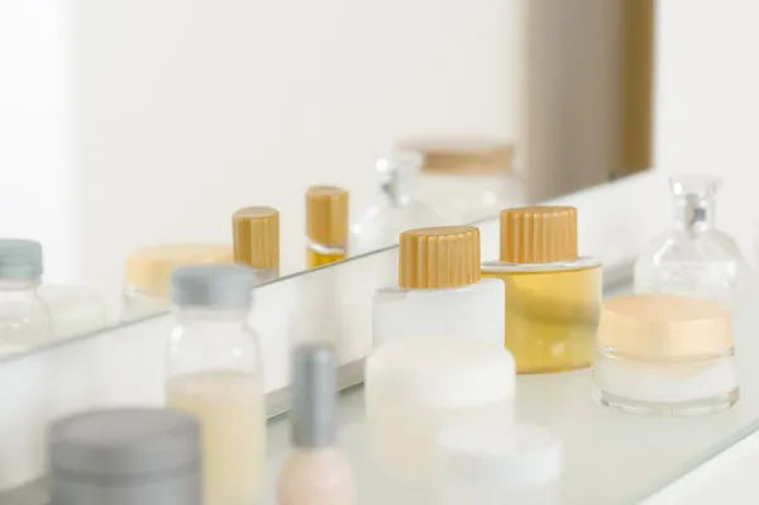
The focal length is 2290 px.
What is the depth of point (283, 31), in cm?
117.1
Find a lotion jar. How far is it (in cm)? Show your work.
Pixel: (666, 356)
Opposite edges: (597, 347), (734, 365)
Apparent size = sqrt((734 - 597)**2 + (365 - 347)**2) = 138 px
True size ~ 6.7 cm
Depth = focal length * true size / apparent size = 2290 * 6.7 / 138 = 111.2 cm
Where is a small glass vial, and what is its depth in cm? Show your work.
Pixel: (547, 290)
Opposite edges: (534, 206), (558, 371)
Apparent size = sqrt((558 - 534)**2 + (371 - 206)**2) = 167 px
True size ~ 8.7 cm
Depth = focal length * true size / apparent size = 2290 * 8.7 / 167 = 119.3 cm
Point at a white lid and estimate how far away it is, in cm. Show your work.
Pixel: (443, 371)
Opposite edges: (367, 368), (515, 374)
Apparent size = sqrt((515 - 367)**2 + (374 - 368)**2) = 148 px
True size ~ 6.7 cm
Depth = focal length * true size / apparent size = 2290 * 6.7 / 148 = 103.7 cm
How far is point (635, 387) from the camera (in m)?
1.12
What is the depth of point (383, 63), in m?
1.26
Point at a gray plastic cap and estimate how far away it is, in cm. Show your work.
Pixel: (124, 444)
Opposite edges: (49, 449), (199, 441)
Apparent size = sqrt((199 - 49)**2 + (449 - 441)**2) = 150 px
True size ~ 5.8 cm
Depth = focal length * true size / apparent size = 2290 * 5.8 / 150 = 88.5 cm
